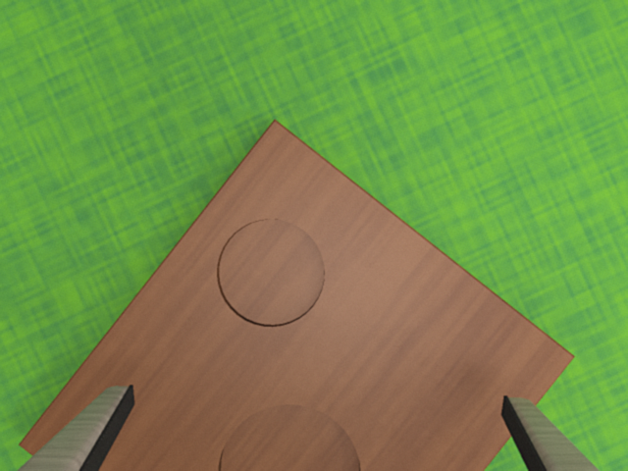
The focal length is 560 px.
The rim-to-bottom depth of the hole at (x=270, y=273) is 4 mm.
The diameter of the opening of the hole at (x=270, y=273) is 28 mm.
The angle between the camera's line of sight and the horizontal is 89°.
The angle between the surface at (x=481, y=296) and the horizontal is 0°.
